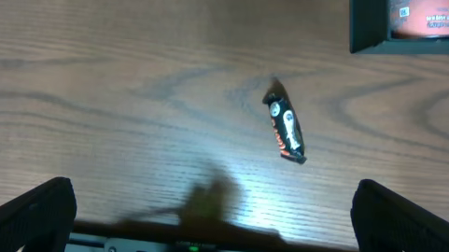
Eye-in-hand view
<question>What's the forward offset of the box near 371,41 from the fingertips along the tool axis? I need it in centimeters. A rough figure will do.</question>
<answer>21 centimeters</answer>
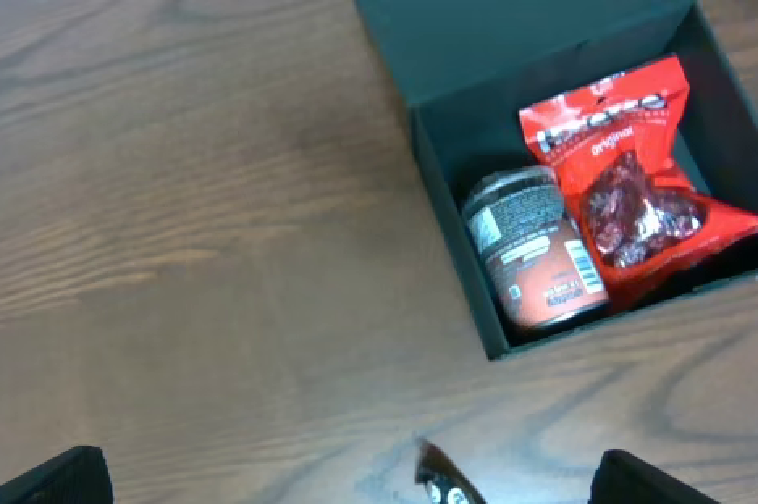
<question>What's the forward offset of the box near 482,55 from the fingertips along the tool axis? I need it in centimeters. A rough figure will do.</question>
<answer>33 centimeters</answer>
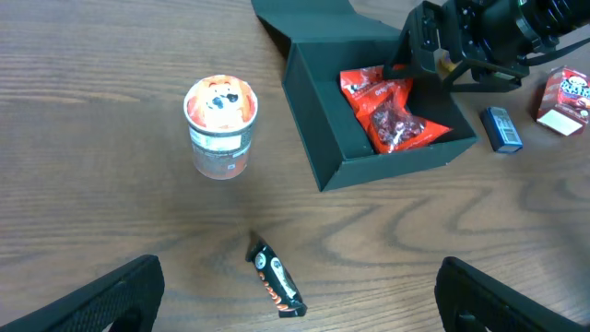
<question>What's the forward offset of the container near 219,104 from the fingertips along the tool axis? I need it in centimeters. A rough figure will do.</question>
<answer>22 centimeters</answer>
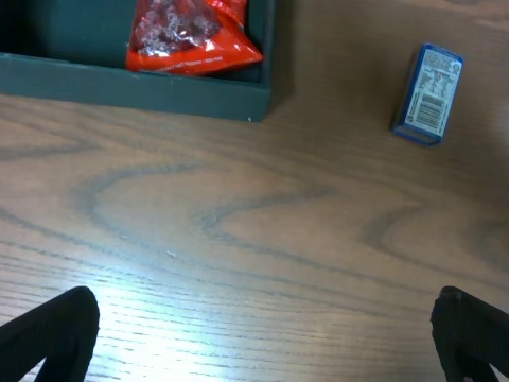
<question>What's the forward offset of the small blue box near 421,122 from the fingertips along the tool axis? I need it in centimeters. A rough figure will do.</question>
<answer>21 centimeters</answer>
